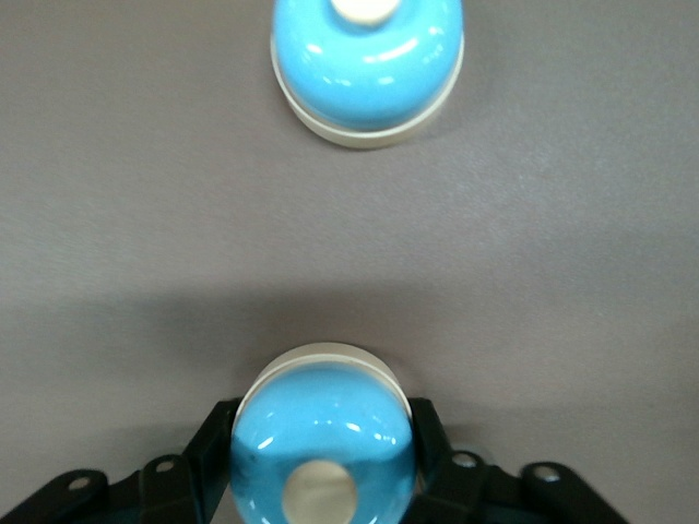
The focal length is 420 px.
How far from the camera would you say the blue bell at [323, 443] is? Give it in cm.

Its depth is about 11.8 centimeters.

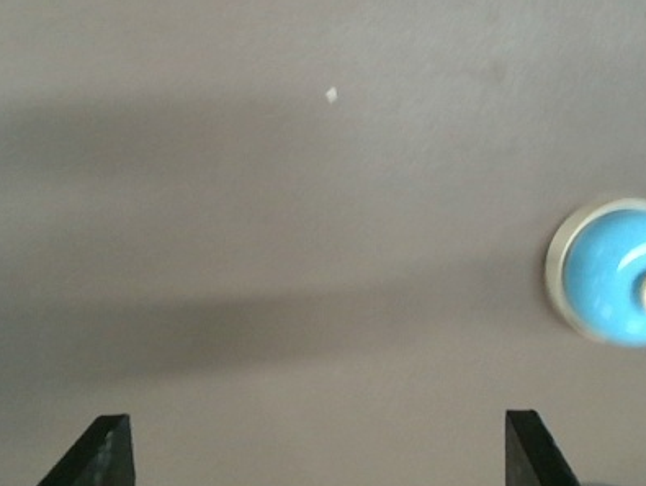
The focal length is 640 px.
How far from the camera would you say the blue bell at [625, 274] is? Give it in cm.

Its depth is about 24.9 centimeters.

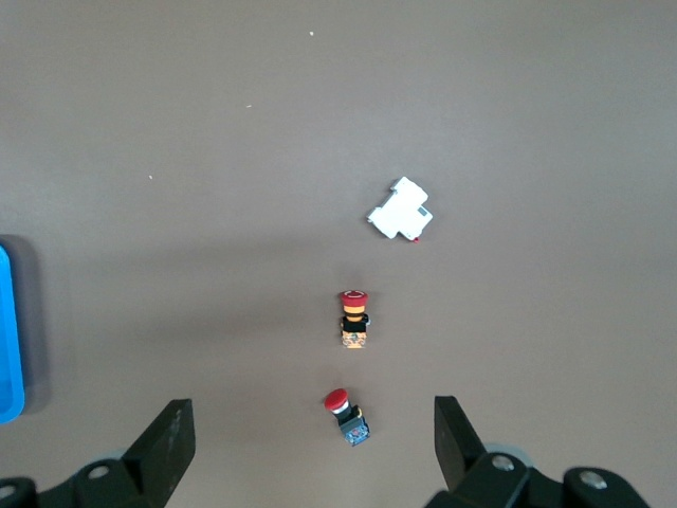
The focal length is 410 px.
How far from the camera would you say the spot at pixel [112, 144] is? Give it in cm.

Its depth is about 55.4 centimeters.

